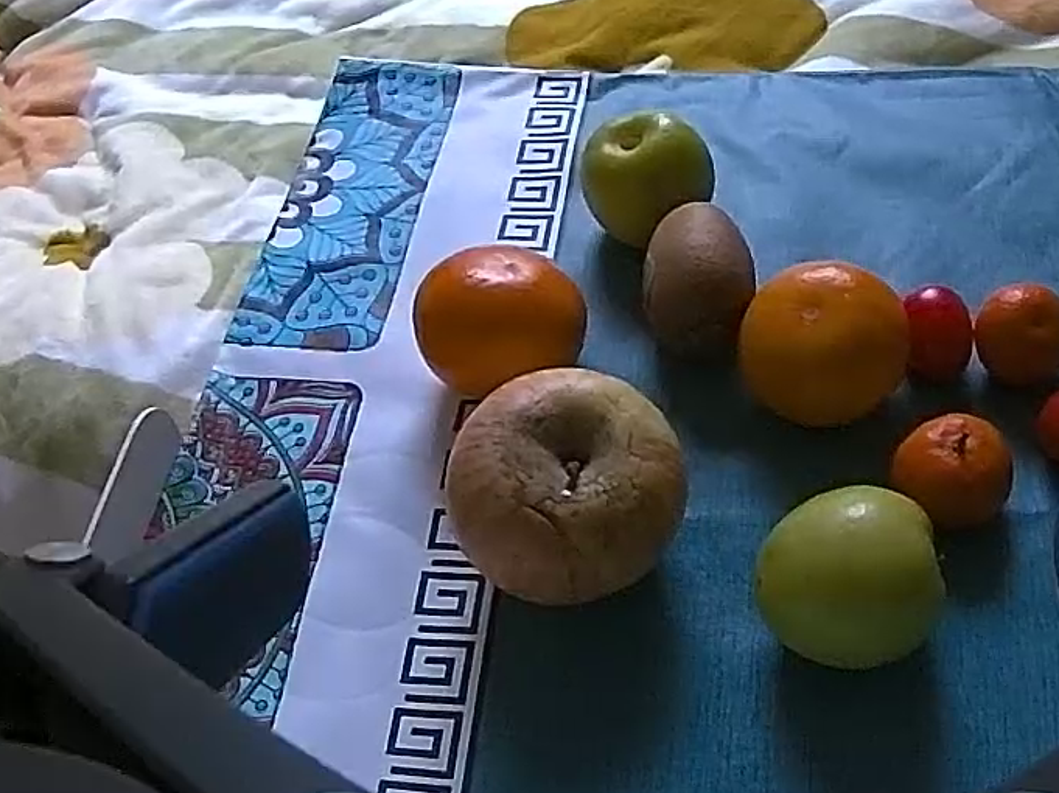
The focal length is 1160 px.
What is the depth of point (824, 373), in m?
0.383
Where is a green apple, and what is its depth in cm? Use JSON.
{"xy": [843, 577], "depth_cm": 31.5}
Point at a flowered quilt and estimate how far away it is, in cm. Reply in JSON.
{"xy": [58, 30], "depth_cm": 102.4}
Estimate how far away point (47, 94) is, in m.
0.953
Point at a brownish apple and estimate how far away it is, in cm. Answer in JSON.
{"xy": [566, 471], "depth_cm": 33.0}
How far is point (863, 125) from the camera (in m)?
0.532
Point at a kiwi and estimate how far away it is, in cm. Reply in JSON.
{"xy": [697, 275], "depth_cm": 41.3}
